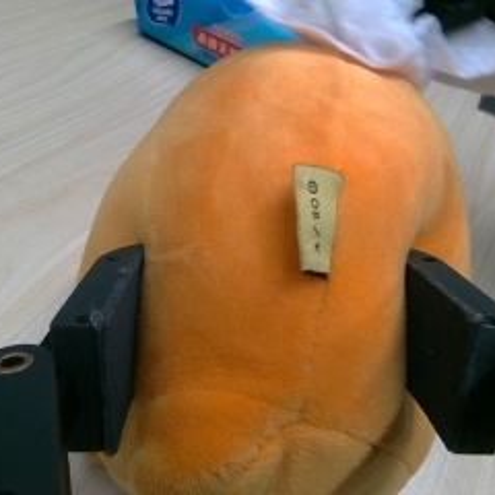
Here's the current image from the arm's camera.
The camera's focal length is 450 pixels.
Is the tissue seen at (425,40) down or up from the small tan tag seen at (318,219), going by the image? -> up
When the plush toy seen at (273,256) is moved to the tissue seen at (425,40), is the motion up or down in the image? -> up
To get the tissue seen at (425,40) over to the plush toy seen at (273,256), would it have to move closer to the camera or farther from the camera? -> closer
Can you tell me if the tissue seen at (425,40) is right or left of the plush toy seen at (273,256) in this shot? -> right
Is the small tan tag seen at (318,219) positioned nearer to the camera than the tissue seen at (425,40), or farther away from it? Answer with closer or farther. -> closer
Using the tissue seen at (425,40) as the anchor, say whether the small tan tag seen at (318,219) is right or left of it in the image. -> left
